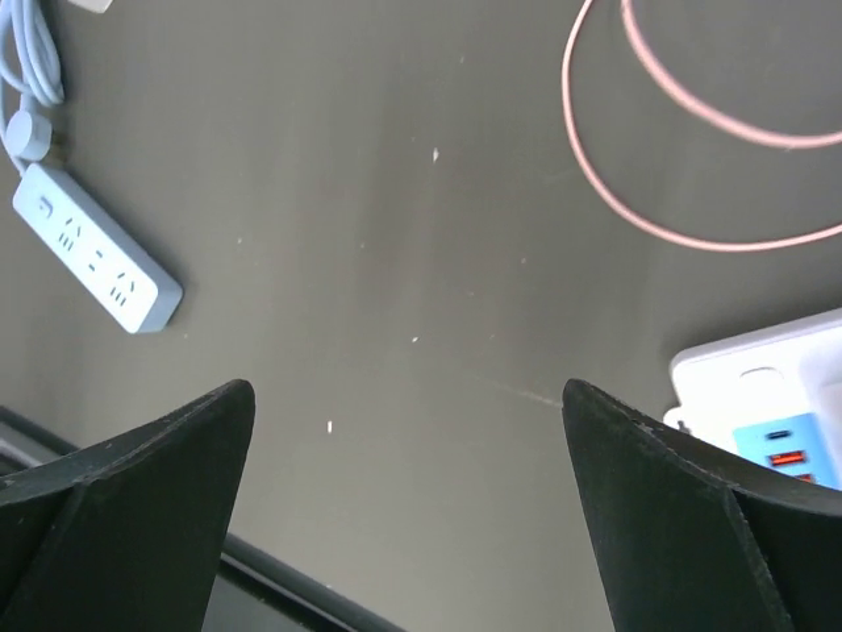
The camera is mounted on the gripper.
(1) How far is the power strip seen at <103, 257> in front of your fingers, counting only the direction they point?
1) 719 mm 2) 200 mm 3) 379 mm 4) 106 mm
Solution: 2
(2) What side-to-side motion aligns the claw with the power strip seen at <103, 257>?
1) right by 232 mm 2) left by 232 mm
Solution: 2
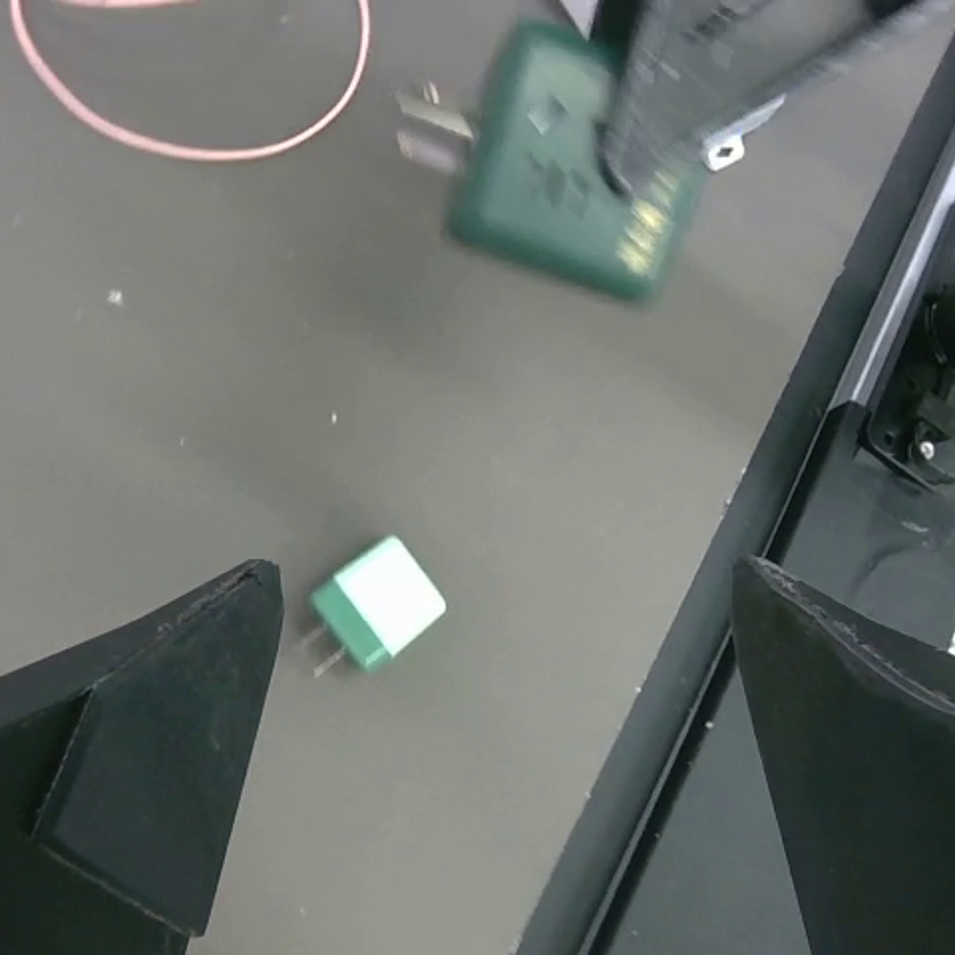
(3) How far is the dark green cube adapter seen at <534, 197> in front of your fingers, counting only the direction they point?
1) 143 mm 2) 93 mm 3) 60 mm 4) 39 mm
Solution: 2
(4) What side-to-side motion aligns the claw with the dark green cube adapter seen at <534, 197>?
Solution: right by 7 mm
